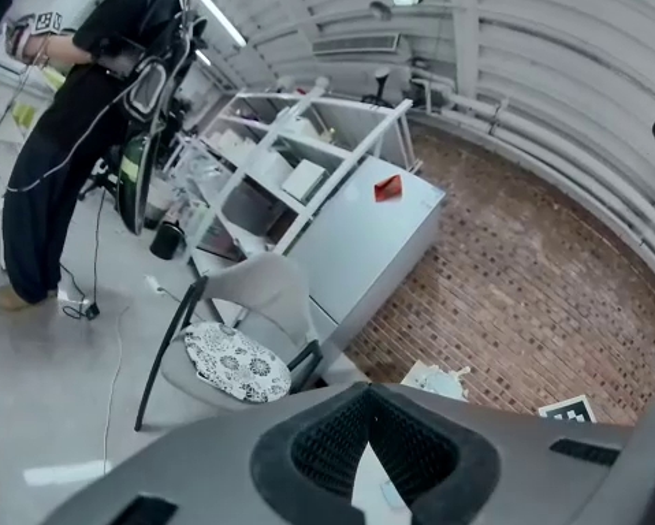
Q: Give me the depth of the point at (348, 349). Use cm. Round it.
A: About 154 cm.
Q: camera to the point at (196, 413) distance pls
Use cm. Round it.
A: About 45 cm.
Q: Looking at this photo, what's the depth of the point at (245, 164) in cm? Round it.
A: About 172 cm.
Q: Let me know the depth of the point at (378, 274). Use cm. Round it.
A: About 97 cm.
